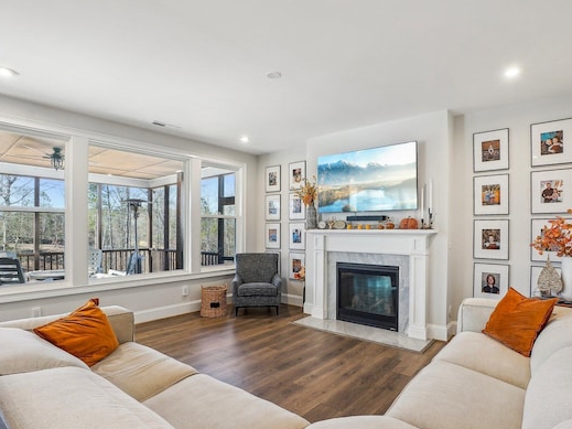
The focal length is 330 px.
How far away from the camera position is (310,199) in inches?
185

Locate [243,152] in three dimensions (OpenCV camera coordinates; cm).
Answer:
(-74, -106, 573)

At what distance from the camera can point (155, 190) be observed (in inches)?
217

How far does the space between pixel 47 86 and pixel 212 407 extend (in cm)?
324

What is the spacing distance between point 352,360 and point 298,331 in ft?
3.25

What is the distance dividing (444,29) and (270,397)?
2803 mm

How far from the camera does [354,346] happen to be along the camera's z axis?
3450 mm

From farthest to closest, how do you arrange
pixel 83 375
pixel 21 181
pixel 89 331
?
1. pixel 21 181
2. pixel 89 331
3. pixel 83 375

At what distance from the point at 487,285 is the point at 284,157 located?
11.3 feet

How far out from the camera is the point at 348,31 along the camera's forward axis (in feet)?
7.28

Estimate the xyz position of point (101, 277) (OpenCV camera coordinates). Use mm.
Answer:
(-2410, 826, 4321)

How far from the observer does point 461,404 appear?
142 centimetres

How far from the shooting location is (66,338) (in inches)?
72.2

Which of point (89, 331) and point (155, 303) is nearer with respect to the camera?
point (89, 331)

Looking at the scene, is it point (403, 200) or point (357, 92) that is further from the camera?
point (403, 200)

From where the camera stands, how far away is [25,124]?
345cm

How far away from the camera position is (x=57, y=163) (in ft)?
12.6

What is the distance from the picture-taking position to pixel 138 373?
175cm

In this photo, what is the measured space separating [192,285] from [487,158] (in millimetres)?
4198

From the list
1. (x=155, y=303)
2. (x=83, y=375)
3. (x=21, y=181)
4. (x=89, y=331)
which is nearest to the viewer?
(x=83, y=375)

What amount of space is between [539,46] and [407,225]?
2.02m

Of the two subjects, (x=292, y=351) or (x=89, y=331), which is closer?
(x=89, y=331)

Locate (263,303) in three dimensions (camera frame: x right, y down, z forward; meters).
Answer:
(-0.31, 1.28, 4.69)
